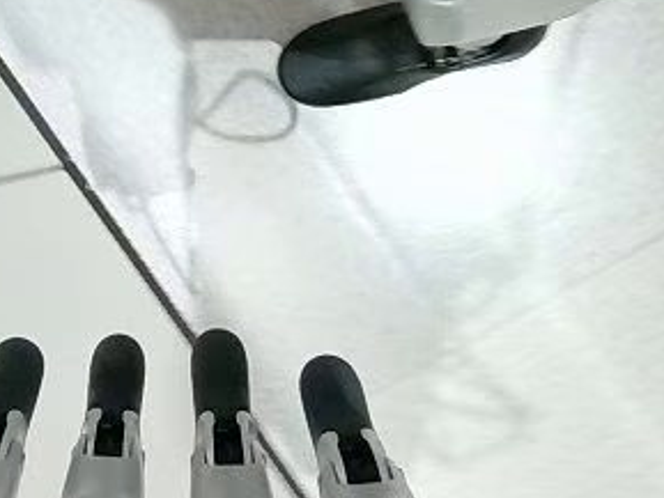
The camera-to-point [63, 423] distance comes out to 11.6 inches.
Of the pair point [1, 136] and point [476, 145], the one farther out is point [476, 145].
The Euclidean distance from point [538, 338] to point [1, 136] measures 17.4 inches.
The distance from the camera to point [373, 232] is 23.1 inches.
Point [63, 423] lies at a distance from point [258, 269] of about 11.9 inches.
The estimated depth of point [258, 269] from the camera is 23.0 inches.
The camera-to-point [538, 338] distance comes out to 24.0 inches.
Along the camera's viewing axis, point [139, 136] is 22.0 inches out.
